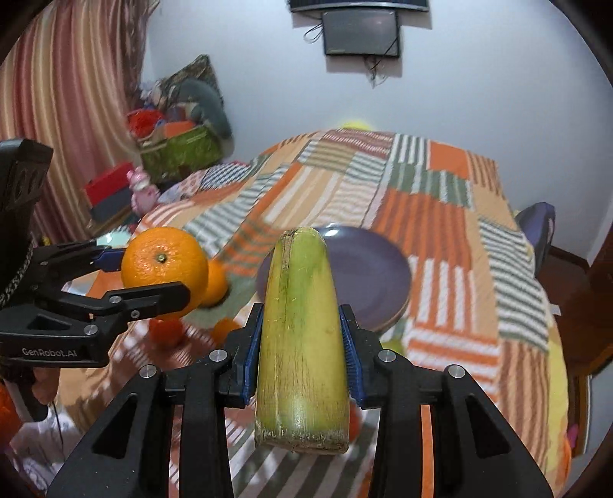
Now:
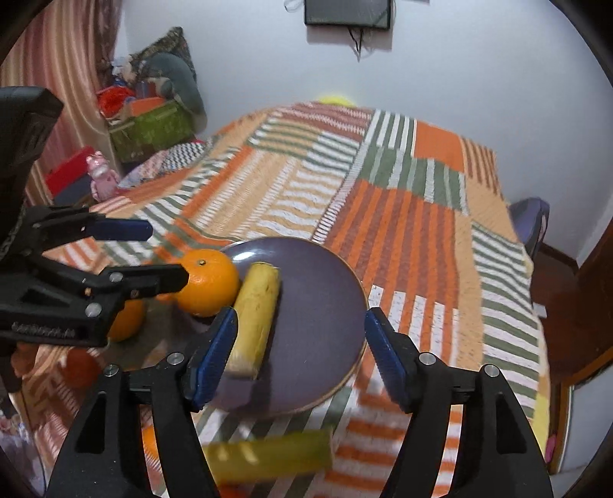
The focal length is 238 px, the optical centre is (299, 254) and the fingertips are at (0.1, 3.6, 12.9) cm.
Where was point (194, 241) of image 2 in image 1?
[265, 232]
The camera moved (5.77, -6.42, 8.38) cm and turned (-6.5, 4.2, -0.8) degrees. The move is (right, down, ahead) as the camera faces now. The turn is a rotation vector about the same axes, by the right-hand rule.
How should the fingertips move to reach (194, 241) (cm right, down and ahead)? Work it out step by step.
Match in image 1: (265, 232)
Lens distortion: too large to triangulate
Depth by eye ≈ 30.1 cm
Right of the camera ≈ -14.4 cm
Down from the camera ≈ -1.7 cm
From the fingertips = (right, down, depth) − fingertips = (-14.4, -1.7, 30.1) − (0.1, 3.6, 12.9) = (-14.5, -5.3, 17.2) cm
Would the fingertips close on that exact spot? no
